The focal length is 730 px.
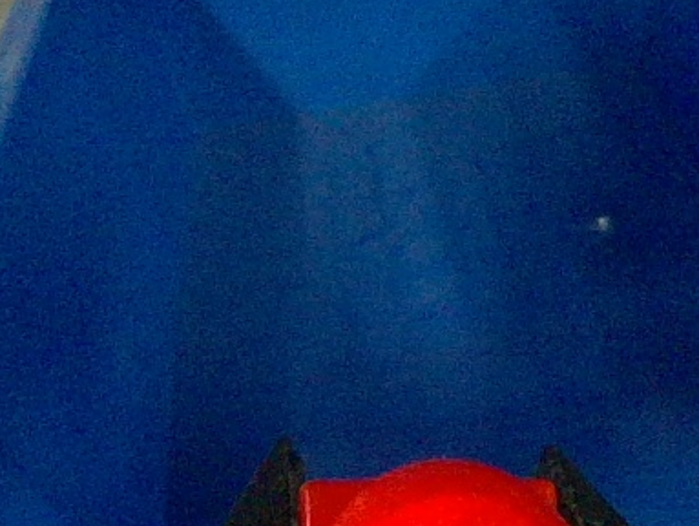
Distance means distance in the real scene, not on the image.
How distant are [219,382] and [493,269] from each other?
16.0 cm

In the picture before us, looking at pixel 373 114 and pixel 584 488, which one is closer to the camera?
pixel 584 488

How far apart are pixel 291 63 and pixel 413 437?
26.9 cm

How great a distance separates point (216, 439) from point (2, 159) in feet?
0.563

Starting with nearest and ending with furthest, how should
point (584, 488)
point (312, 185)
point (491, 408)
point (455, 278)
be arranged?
point (584, 488), point (491, 408), point (455, 278), point (312, 185)

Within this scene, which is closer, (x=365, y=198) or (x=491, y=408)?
(x=491, y=408)

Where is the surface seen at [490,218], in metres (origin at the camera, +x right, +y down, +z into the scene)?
(0.082, -0.026, 0.432)

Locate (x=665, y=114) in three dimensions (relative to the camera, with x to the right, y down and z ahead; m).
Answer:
(0.200, -0.094, 0.470)

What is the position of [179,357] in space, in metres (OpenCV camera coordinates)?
(-0.090, 0.050, 0.386)

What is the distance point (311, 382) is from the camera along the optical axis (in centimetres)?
36.8

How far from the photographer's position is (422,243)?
42.3 cm

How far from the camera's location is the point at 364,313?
39.3 cm

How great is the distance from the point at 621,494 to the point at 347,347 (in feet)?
0.484

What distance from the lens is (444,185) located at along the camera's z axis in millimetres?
455

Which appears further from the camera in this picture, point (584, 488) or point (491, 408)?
point (491, 408)

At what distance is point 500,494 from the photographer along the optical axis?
0.073 meters

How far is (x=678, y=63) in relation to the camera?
452mm

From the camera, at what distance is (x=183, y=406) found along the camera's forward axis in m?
0.367

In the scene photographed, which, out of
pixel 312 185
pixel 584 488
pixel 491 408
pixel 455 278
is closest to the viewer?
pixel 584 488

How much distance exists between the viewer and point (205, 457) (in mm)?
347

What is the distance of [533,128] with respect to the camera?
479 millimetres

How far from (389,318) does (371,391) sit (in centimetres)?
4.6

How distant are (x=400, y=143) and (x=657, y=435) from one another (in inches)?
9.67
